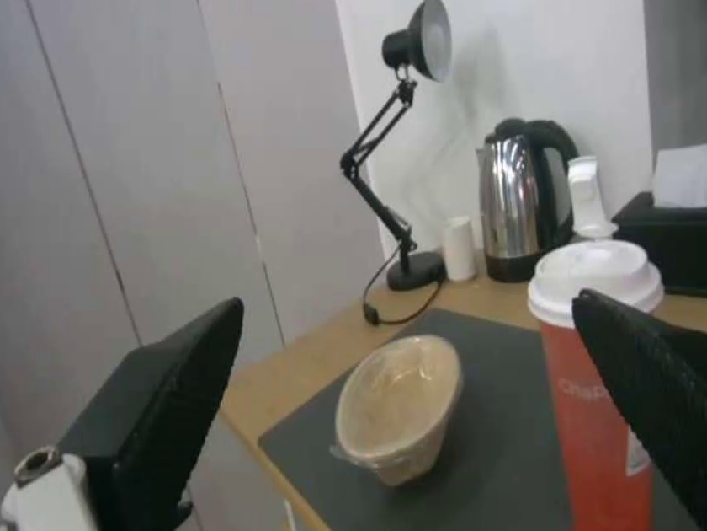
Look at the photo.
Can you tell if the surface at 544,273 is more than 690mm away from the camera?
no

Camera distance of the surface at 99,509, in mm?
75mm

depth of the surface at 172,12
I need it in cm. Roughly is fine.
119cm

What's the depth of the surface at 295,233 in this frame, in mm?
1375mm

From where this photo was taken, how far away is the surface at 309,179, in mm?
1366mm

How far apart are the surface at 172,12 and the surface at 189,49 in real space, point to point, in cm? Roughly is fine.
8cm

